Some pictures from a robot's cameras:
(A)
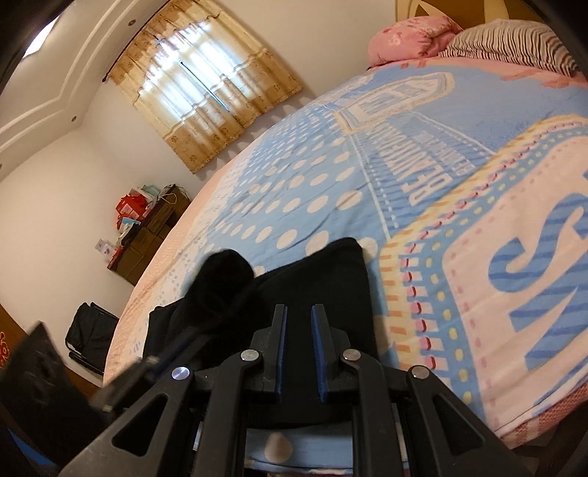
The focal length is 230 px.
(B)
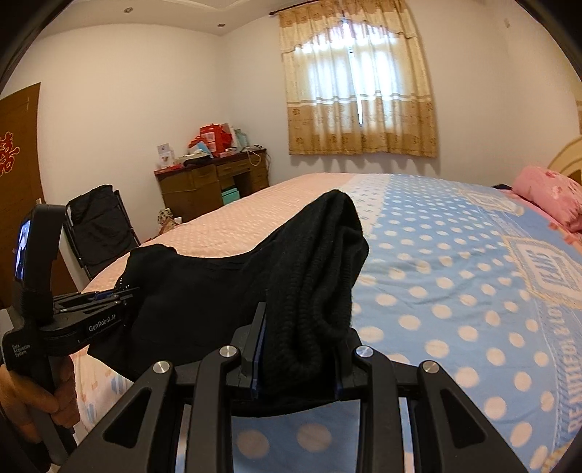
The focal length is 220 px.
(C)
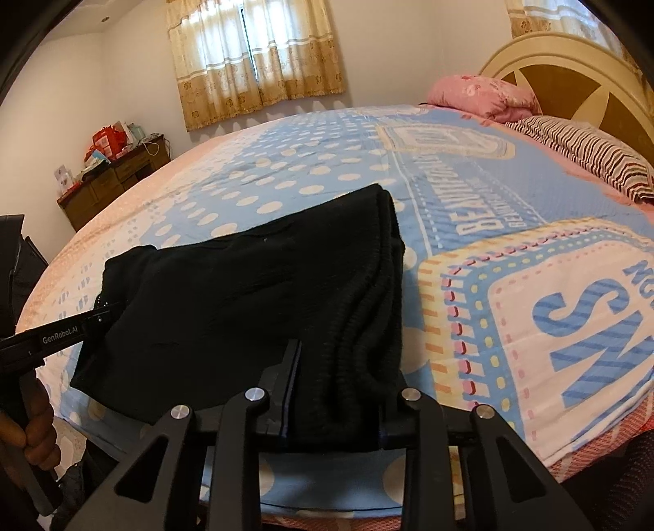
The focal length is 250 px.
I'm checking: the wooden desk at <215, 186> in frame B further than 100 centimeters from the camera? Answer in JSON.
{"answer": true}

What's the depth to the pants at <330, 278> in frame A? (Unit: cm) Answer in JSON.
{"answer_cm": 16.9}

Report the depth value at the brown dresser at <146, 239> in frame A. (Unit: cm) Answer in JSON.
{"answer_cm": 180.2}

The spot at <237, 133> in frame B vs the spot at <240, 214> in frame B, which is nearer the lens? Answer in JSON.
{"answer": "spot at <240, 214> in frame B"}

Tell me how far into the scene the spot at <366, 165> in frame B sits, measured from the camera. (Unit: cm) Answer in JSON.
{"answer_cm": 202.2}

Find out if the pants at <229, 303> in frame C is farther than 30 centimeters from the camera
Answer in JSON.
{"answer": false}

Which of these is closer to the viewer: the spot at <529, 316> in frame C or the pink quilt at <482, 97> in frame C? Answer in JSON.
{"answer": "spot at <529, 316> in frame C"}

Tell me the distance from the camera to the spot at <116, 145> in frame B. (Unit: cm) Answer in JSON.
{"answer_cm": 135.6}

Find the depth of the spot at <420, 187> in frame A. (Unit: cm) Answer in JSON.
{"answer_cm": 17.7}

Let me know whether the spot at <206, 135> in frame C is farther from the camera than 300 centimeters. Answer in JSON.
{"answer": false}

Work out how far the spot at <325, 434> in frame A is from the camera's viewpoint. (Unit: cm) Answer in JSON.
{"answer_cm": 11.0}

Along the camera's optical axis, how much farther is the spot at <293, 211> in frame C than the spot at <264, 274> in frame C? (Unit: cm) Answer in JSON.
{"answer_cm": 12.4}

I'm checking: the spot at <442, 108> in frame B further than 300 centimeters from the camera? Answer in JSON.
{"answer": false}

